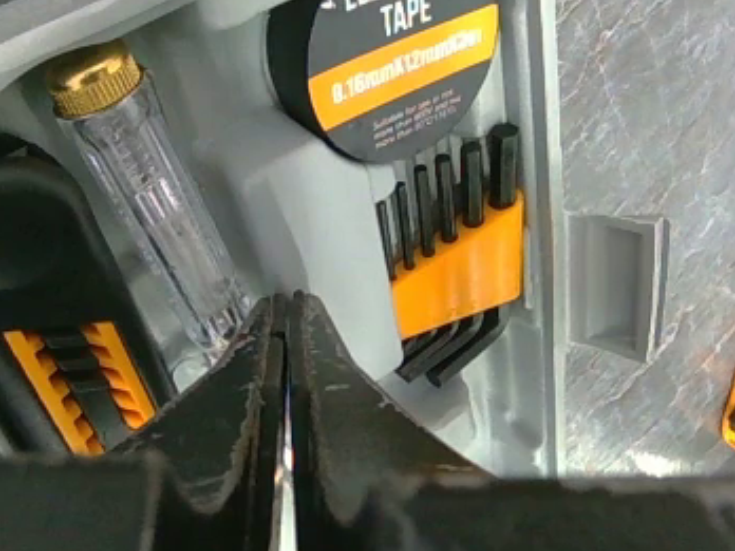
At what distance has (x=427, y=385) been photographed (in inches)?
7.78

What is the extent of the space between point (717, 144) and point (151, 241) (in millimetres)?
193

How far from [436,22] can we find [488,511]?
120 mm

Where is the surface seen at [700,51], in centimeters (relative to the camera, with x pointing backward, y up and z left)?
(-23.1, 6.2, -9.1)

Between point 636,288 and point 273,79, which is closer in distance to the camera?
point 273,79

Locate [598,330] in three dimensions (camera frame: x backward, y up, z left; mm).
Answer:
(-202, -13, -54)

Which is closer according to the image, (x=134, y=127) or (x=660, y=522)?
(x=660, y=522)

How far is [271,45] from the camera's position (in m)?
0.13

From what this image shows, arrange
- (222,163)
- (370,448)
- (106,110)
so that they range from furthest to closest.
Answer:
1. (222,163)
2. (106,110)
3. (370,448)

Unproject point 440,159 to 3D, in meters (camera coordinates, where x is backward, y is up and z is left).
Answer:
(-0.160, 0.023, -0.014)

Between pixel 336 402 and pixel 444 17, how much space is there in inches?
2.99

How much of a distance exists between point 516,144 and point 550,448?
3.90 inches

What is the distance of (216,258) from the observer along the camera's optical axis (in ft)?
0.46

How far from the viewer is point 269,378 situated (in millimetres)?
104

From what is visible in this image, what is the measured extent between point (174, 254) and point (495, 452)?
5.40 inches

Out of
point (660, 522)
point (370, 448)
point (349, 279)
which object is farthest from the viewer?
point (349, 279)

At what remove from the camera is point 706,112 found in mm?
248

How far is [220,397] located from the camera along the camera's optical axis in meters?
0.10

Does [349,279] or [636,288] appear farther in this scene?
[636,288]

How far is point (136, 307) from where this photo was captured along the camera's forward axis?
0.13 metres

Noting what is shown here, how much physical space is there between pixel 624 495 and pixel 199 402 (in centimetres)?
6.8

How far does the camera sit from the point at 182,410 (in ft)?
0.30

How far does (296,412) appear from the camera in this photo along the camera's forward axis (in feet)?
0.31
